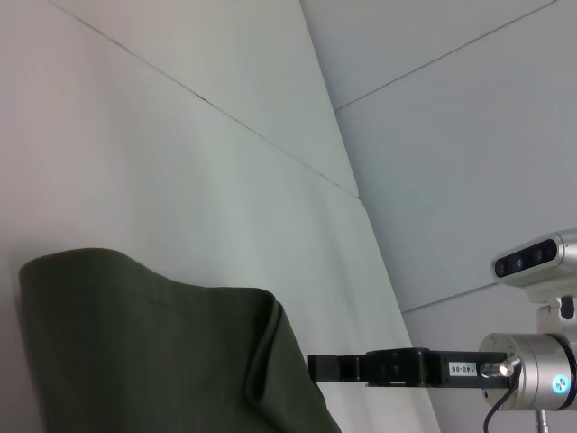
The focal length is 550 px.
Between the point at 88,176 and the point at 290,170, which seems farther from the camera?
the point at 290,170

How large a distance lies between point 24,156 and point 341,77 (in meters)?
0.772

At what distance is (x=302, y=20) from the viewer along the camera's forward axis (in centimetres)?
100.7

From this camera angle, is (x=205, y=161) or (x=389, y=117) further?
(x=389, y=117)

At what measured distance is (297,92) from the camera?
804 millimetres

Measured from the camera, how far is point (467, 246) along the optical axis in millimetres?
853

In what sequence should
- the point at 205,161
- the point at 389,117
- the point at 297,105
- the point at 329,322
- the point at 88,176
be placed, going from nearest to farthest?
the point at 88,176
the point at 205,161
the point at 329,322
the point at 297,105
the point at 389,117

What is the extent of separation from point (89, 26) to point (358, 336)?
43.8 centimetres

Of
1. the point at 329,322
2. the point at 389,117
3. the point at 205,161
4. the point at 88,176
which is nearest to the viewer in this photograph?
the point at 88,176

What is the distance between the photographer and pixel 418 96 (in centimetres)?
92.0

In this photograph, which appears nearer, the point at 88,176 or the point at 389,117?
the point at 88,176

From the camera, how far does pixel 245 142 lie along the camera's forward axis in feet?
1.847

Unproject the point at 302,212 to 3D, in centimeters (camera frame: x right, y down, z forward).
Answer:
(2.3, -0.9, 64.0)

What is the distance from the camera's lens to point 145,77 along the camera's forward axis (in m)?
0.432

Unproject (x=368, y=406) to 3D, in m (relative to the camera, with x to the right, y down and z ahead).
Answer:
(0.092, 0.200, 0.591)

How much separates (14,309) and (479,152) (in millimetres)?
761

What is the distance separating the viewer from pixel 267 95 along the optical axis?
682 millimetres

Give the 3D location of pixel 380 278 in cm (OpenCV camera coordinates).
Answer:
(15.0, 8.9, 83.6)

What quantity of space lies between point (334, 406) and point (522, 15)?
683 millimetres

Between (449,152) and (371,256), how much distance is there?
0.216m

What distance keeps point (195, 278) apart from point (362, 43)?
2.362ft

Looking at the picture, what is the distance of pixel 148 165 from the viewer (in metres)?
0.390

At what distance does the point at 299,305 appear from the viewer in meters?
0.532
